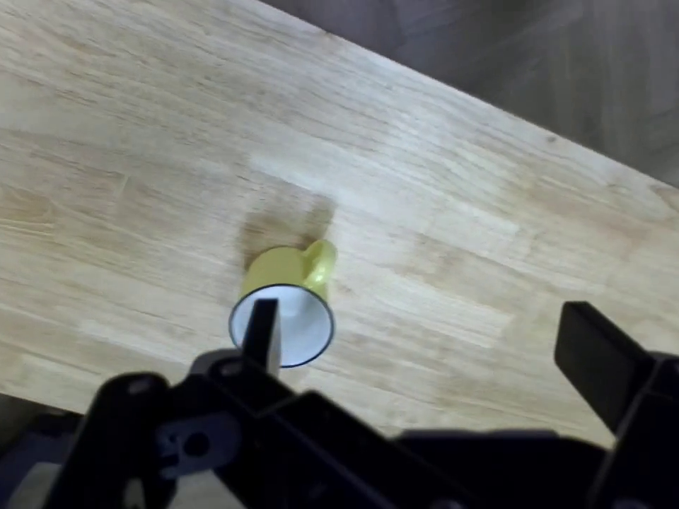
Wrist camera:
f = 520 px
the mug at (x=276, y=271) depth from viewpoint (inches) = 19.0
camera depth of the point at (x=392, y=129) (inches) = 19.0
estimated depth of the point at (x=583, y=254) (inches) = 22.0
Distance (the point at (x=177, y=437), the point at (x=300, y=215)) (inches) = 16.5
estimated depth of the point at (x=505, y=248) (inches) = 21.7
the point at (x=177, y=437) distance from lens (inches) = 4.3
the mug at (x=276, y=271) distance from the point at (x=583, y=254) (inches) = 12.9
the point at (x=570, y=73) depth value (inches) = 46.0
